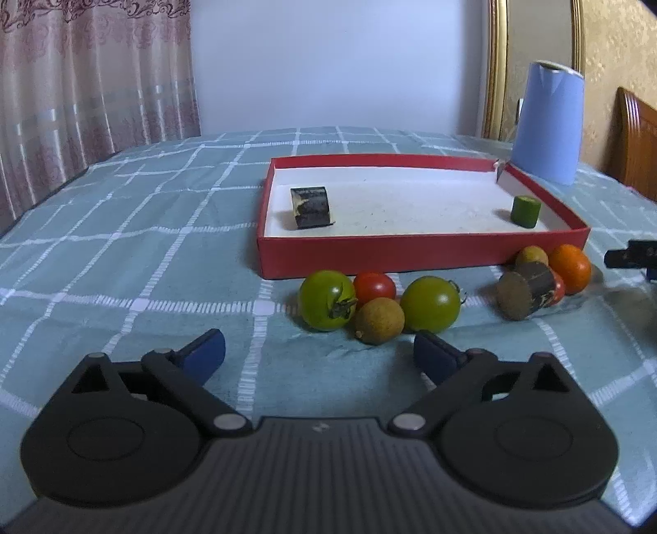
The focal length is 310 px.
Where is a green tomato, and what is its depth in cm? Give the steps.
Position in the image: (327, 295)
Opposite edges: (322, 270), (332, 330)
Span in pixels = sqrt((332 - 322)^2 + (330 - 270)^2) = 61 px
Actual span ≈ 3.3 cm
Depth = focal length * actual span / span in pixels = 310 * 3.3 / 61 = 16.8 cm
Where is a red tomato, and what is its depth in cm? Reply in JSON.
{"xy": [370, 286], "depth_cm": 17.5}
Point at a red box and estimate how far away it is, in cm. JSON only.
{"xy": [441, 189], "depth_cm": 34.7}
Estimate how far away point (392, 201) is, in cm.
31.6
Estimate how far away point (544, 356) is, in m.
0.077
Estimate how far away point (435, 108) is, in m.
1.009
